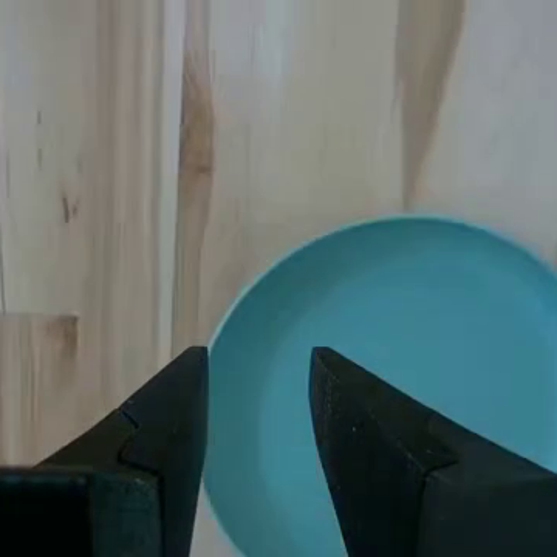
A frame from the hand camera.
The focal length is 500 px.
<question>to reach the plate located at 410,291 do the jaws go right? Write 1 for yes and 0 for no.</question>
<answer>1</answer>
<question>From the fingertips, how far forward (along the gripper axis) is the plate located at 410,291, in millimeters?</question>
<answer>120 mm.</answer>
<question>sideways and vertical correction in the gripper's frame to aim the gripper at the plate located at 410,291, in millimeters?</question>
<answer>78 mm to the right, 28 mm down.</answer>
